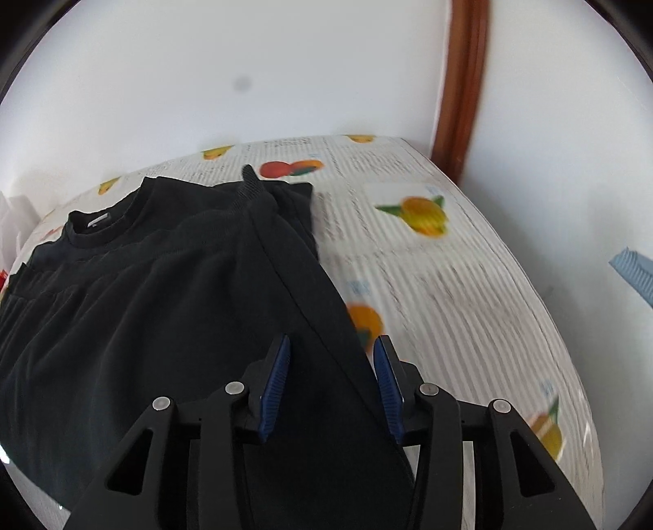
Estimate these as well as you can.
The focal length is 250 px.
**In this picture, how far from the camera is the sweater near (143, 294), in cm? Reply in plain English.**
Looking through the camera, the sweater near (143, 294) is about 15.0cm away.

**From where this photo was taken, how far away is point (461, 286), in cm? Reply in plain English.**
The range from the camera to point (461, 286) is 20.0cm.

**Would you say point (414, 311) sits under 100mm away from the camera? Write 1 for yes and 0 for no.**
0

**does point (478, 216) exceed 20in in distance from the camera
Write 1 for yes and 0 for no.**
0

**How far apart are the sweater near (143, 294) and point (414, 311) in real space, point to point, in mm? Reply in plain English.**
A straight line from the sweater near (143, 294) to point (414, 311) would be 205mm long.

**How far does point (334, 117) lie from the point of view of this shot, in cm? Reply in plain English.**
The range from the camera to point (334, 117) is 38.4cm.

